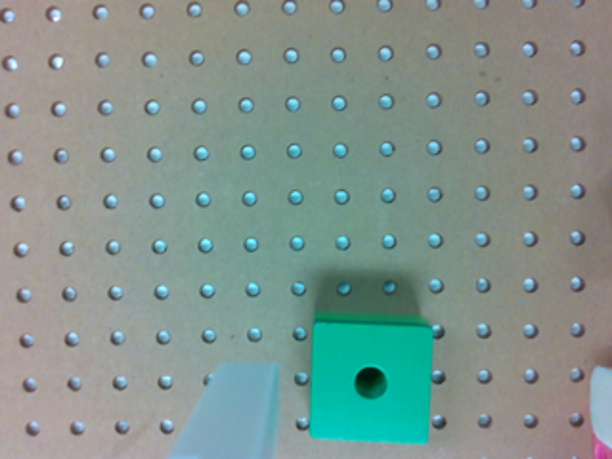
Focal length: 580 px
In this picture, how far from the camera is the surface at <37, 326> (centimetres)? Number only. 32.7
What's the camera depth reading for the surface at <536, 437> (centimetres)? Number only. 32.7
Guess how far the surface at <343, 33> is from the lens. (Unit: centimetres) Number only. 31.4
From this vantage point, how far off is the surface at <10, 48> (centimetres)? Number only. 31.7
depth of the surface at <123, 108>
(Unit: centimetres) Number only. 31.8
